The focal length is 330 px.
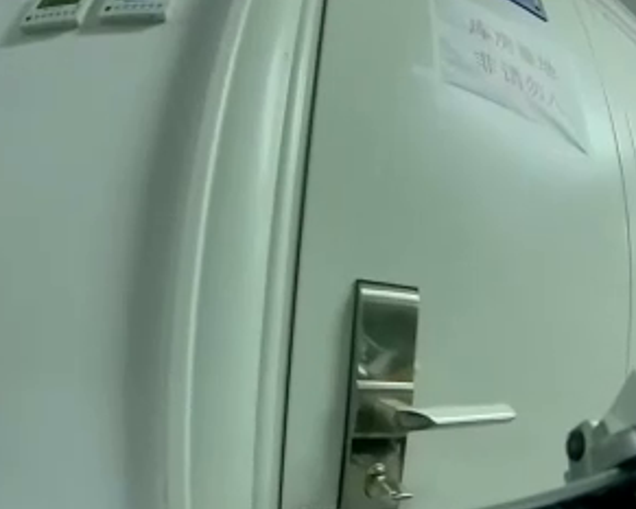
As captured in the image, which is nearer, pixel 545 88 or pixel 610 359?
pixel 610 359

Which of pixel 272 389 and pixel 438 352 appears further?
pixel 438 352

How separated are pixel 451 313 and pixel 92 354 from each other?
1.196 ft

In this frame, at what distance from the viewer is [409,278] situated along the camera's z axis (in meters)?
0.344

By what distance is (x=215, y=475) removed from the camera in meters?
0.241

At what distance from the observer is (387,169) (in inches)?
14.50

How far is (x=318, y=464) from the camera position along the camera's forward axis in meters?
0.277

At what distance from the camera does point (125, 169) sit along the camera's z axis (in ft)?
0.998

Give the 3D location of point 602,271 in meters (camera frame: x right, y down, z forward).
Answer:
(0.439, 0.000, 0.428)

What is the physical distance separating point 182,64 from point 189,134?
3.71 inches

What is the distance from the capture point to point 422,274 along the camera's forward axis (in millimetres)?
349

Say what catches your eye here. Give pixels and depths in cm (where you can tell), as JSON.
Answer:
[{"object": "small key", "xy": [379, 490], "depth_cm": 27.3}, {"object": "paper notice", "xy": [505, 57]}]

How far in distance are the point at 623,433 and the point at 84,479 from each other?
0.399 meters

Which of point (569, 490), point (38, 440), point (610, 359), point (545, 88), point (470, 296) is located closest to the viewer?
point (569, 490)

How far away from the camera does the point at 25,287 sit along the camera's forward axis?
0.256 m

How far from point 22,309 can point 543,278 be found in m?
0.590

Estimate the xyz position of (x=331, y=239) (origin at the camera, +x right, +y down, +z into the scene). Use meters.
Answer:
(0.013, -0.016, 0.335)

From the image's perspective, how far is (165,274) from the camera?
0.286 metres
